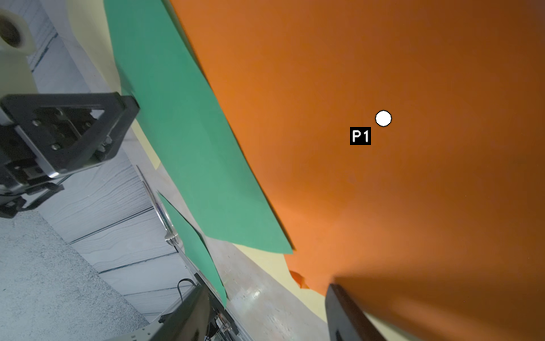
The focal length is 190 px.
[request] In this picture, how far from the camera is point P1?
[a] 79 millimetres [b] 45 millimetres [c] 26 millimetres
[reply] [b] 45 millimetres
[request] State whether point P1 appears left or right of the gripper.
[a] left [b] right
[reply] [b] right
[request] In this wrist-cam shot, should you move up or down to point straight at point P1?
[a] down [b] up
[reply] [b] up
